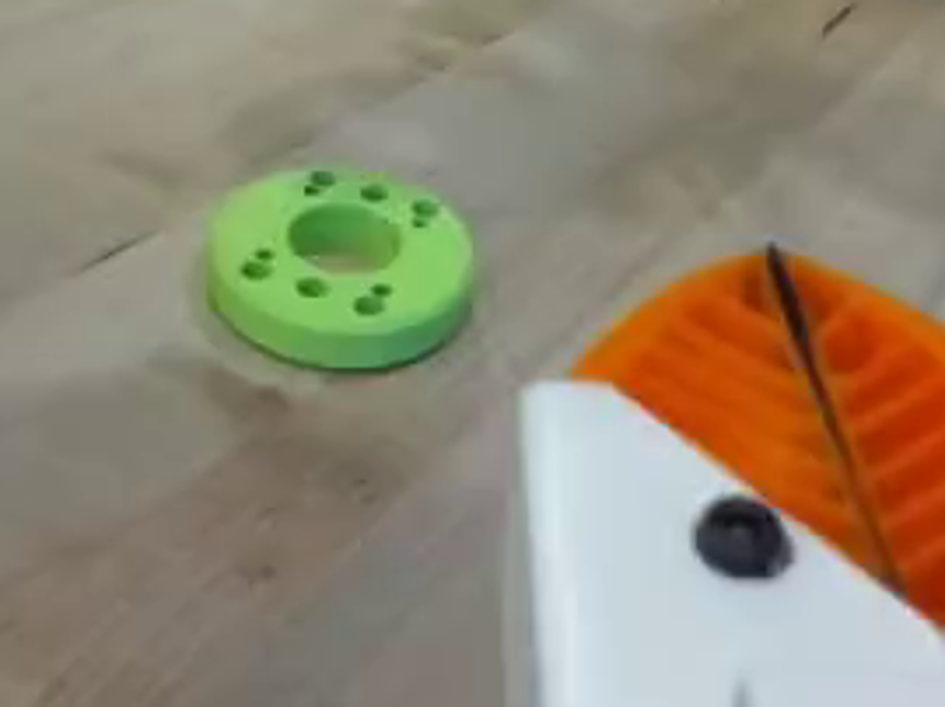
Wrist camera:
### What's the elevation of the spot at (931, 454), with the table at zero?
Approx. 21.3 centimeters

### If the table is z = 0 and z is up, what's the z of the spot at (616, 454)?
Approx. 21.4 centimeters

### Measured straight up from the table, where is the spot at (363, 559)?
Approx. 0.0 centimeters

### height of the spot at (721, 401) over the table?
Approx. 21.1 centimeters

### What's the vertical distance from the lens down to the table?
Approx. 28.5 centimeters

